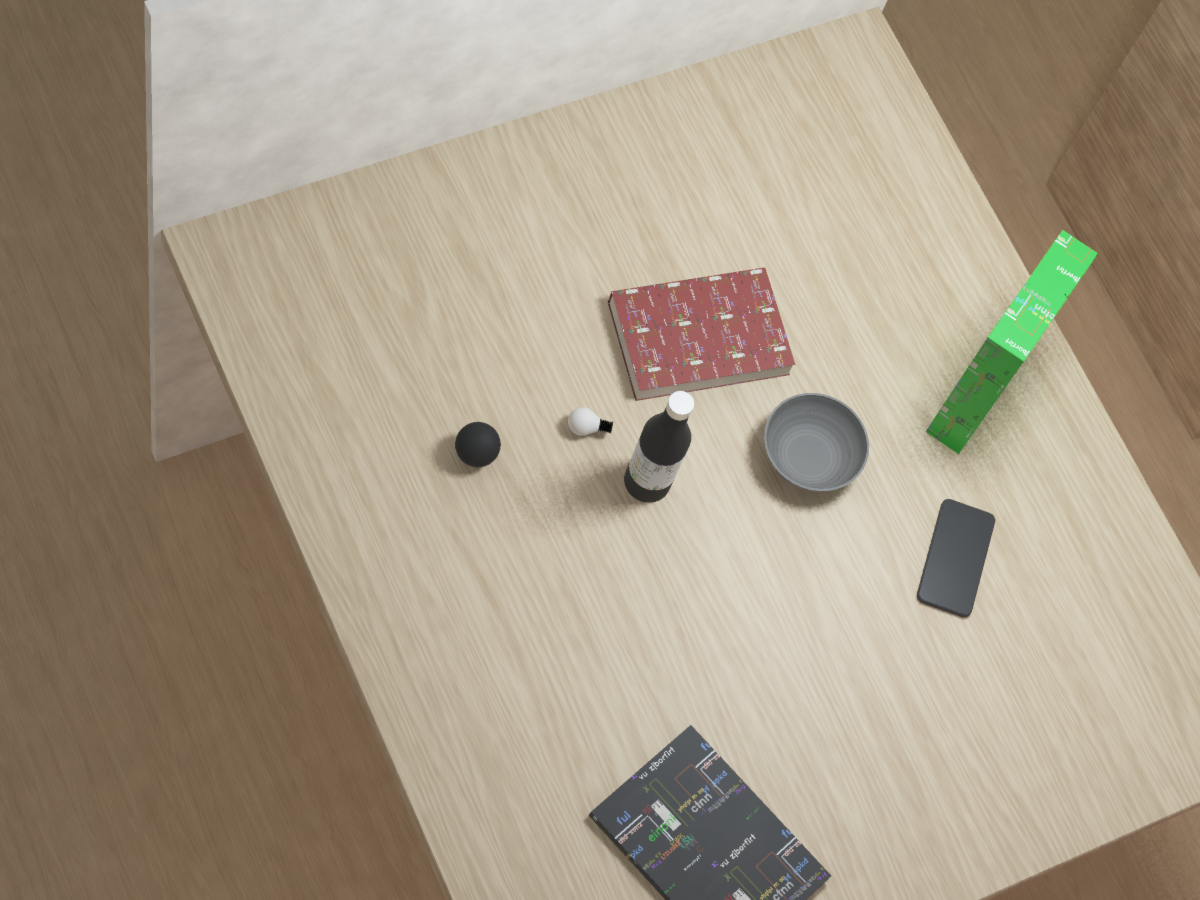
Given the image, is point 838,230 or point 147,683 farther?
point 147,683

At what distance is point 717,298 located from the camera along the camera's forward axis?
3.214 m

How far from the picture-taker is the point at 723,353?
3.182 metres

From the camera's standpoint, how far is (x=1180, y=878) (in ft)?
12.454

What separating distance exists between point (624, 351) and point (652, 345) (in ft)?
0.133

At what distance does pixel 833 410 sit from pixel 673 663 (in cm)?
40.0

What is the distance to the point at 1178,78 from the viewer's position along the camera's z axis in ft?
12.476

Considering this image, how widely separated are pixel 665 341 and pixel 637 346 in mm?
38

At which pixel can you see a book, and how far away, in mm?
(700, 333), 3189 mm

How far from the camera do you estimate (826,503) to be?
315.3 cm

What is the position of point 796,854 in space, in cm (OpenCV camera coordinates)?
(23.2, 47.8, 294.2)

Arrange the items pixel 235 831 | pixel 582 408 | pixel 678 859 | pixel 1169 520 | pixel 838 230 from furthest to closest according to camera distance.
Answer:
pixel 1169 520 > pixel 235 831 > pixel 838 230 > pixel 582 408 > pixel 678 859

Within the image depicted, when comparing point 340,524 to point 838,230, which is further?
point 838,230

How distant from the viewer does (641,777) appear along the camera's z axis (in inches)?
116.17

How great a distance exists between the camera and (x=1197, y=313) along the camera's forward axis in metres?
3.971

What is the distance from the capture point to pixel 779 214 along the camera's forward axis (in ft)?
10.884

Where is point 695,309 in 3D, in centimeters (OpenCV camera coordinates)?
(12.3, -18.1, 320.2)

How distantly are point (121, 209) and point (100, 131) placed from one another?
0.148 m

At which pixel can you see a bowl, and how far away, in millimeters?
(816, 442), 3181 millimeters
